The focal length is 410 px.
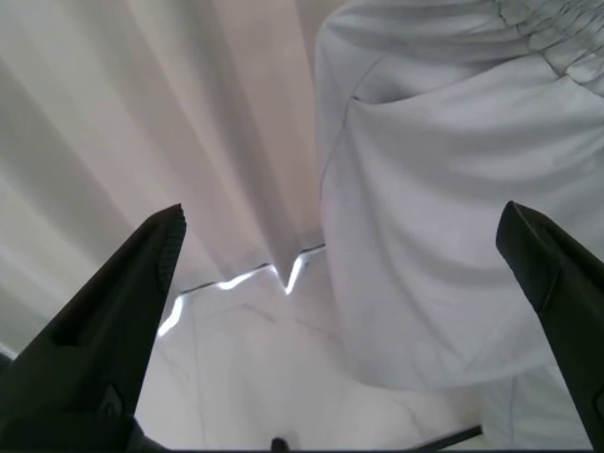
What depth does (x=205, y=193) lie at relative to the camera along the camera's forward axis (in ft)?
3.520

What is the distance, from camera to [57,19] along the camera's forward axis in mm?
712

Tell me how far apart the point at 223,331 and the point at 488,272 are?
1.042 m

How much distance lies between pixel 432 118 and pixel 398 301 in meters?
0.249

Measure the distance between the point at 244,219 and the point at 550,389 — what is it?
83.8 cm

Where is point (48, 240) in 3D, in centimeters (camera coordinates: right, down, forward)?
(-63.3, 3.6, 103.2)

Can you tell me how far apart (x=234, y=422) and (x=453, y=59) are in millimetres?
1061

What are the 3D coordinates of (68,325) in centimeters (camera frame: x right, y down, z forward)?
(-6.4, 2.7, 11.3)

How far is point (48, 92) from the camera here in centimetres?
81.3

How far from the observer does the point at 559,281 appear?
0.393ft

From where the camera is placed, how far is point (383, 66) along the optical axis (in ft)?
0.894

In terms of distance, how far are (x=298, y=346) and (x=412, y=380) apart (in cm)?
64.5

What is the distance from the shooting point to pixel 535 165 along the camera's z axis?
252 mm

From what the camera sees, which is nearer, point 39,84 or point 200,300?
point 39,84

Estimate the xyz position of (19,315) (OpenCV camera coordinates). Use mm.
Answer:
(-827, 260, 1207)

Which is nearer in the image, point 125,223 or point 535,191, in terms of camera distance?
point 535,191

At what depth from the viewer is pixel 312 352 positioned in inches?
45.38

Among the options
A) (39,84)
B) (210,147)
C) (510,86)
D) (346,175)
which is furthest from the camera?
(210,147)

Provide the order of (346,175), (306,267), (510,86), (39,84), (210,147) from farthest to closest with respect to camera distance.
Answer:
(306,267), (210,147), (39,84), (346,175), (510,86)

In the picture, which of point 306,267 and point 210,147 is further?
point 306,267

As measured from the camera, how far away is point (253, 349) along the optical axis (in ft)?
3.942

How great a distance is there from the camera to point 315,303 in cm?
125.5

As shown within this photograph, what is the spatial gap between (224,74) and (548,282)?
82.7 centimetres
